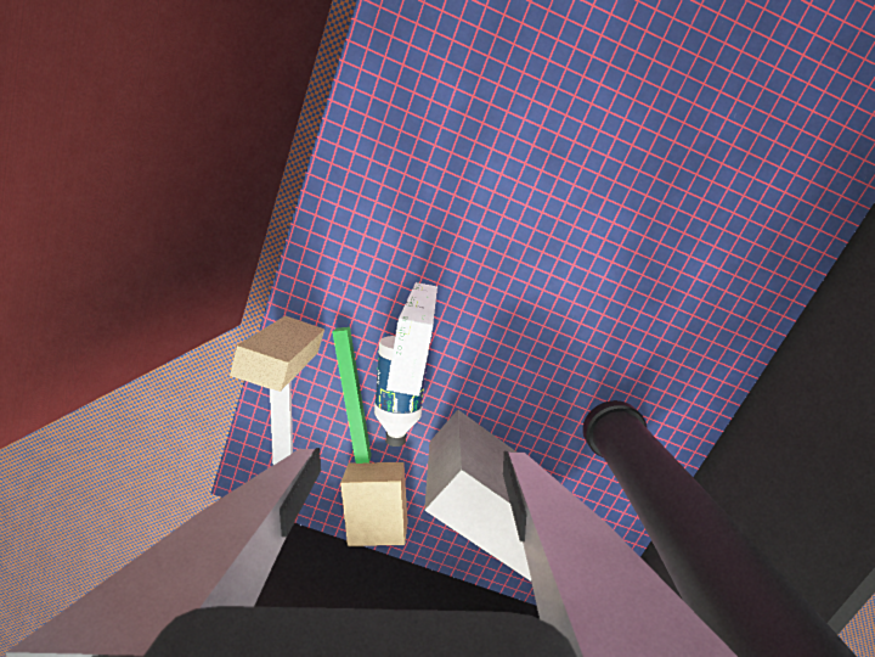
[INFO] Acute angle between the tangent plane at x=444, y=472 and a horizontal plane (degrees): 90
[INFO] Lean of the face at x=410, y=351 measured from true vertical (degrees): 90
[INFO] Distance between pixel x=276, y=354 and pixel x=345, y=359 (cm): 13.2
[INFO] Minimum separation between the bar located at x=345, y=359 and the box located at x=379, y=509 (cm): 1.1
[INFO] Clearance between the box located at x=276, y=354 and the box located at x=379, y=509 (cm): 18.8
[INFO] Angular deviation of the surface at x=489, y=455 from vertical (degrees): 0
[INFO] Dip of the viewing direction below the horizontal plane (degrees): 75
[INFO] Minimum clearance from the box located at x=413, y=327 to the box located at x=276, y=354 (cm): 12.0
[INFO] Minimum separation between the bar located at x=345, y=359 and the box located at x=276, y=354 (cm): 1.6
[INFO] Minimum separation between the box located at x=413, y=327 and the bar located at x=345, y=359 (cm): 8.2
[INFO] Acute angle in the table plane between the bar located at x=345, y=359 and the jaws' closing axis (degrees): 83
